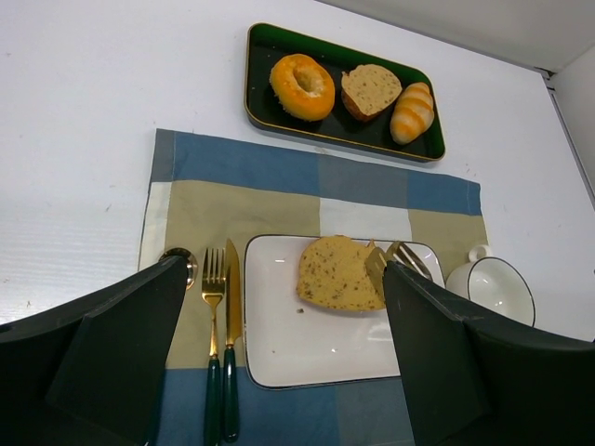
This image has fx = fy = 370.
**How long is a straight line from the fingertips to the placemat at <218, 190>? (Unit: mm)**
280 mm

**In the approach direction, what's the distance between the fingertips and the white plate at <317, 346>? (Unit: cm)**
6.5 cm

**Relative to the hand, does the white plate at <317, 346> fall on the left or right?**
Right

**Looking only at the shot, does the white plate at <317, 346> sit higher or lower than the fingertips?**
Lower

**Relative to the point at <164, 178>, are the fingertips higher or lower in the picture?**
Lower

